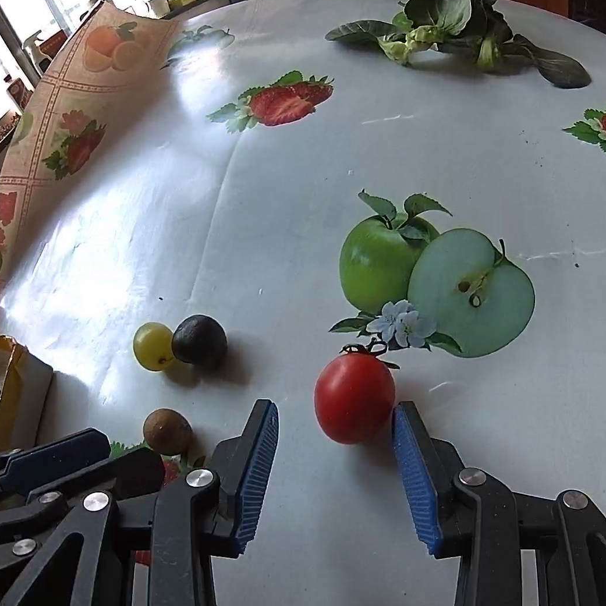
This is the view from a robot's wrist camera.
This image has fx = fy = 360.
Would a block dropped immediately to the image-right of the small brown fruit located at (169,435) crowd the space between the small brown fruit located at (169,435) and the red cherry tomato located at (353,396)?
Yes.
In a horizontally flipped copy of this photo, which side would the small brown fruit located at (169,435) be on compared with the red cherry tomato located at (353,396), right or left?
Right.
